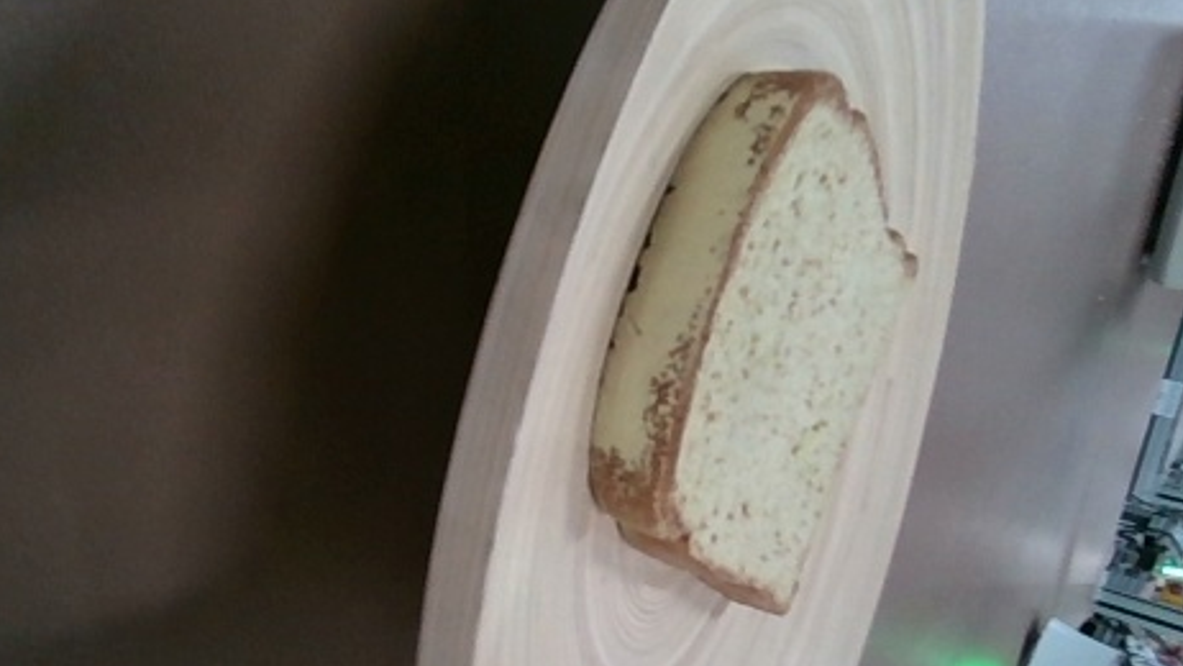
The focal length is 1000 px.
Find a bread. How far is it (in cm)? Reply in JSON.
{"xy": [774, 275], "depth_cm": 19.0}
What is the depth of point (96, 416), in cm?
14.4
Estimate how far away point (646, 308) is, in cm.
17.7
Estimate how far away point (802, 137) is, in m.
0.18
